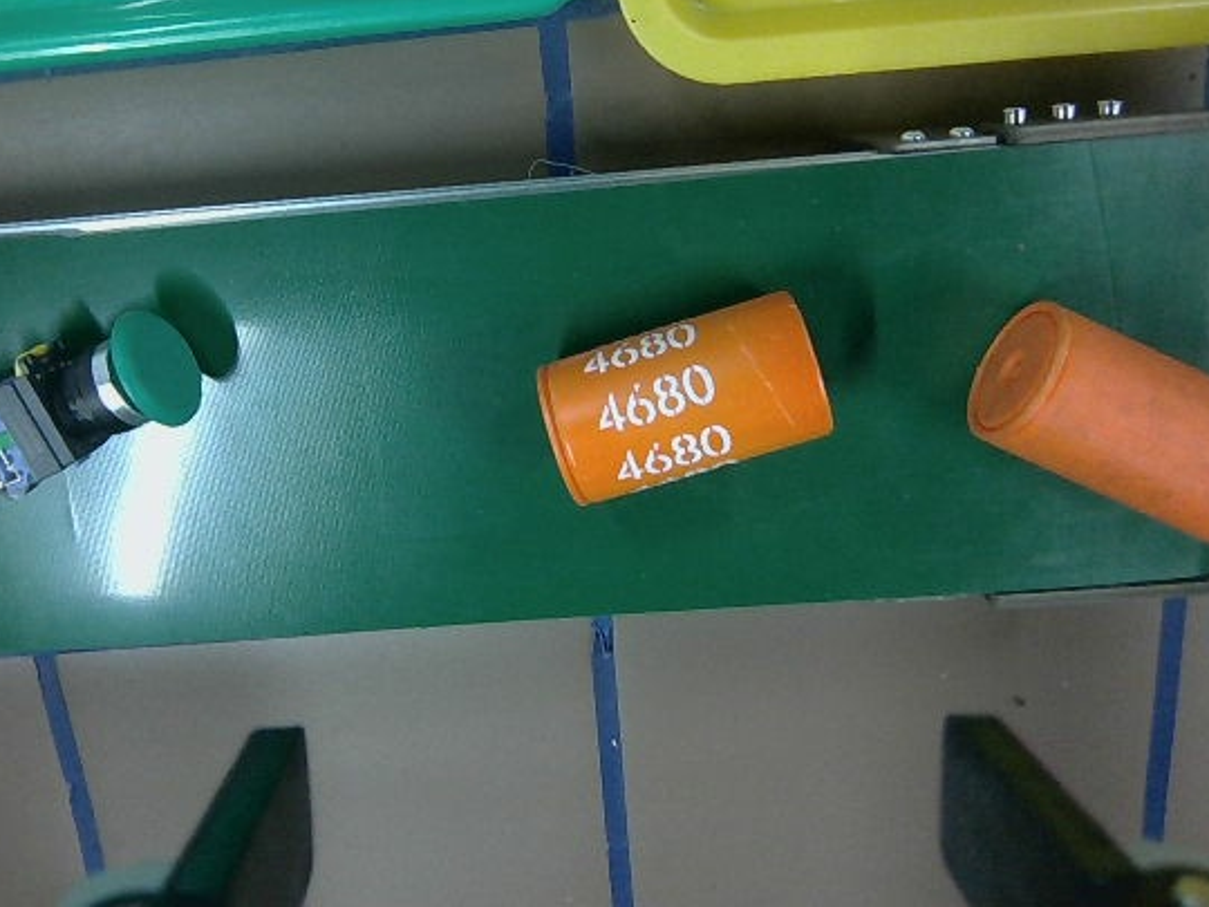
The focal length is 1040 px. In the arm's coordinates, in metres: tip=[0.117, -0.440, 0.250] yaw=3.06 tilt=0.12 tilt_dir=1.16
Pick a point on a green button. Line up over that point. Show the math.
Green button: at (151, 359)
Where the gripper would land: (602, 454)
Offset right in the image: about -0.140 m
Offset up in the image: about 0.027 m
Image right, in the arm's axes = (cos(yaw), sin(yaw)) = (cos(3.06), sin(3.06)) = (-0.997, 0.082)
Image up, in the arm's axes = (-sin(yaw), cos(yaw)) = (-0.082, -0.997)
Move = offset right * image right + offset up * image up = -0.140 * (-0.997, 0.082) + 0.027 * (-0.082, -0.997) = (0.137, -0.038) m
Target = tip + move = (0.117, -0.440) + (0.137, -0.038) = (0.254, -0.478) m
Distance to move = sqrt(0.137^2 + (-0.038)^2) = 0.142 m
Already lined up (within 0.02 m)? 0.142 >= 0.02, so no
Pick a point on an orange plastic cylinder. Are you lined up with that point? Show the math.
Orange plastic cylinder: at (704, 393)
Where the gripper would land: (602, 454)
Offset right in the image: about 0.030 m
Offset up in the image: about 0.017 m
Image right, in the arm's axes = (cos(yaw), sin(yaw)) = (cos(3.06), sin(3.06)) = (-0.997, 0.082)
Image up, in the arm's axes = (-sin(yaw), cos(yaw)) = (-0.082, -0.997)
Move = offset right * image right + offset up * image up = 0.030 * (-0.997, 0.082) + 0.017 * (-0.082, -0.997) = (-0.031, -0.014) m
Target = tip + move = (0.117, -0.440) + (-0.031, -0.014) = (0.086, -0.454) m
Distance to move = sqrt((-0.031)^2 + (-0.014)^2) = 0.034 m
Lined up (within 0.02 m)? 0.034 >= 0.02, so no
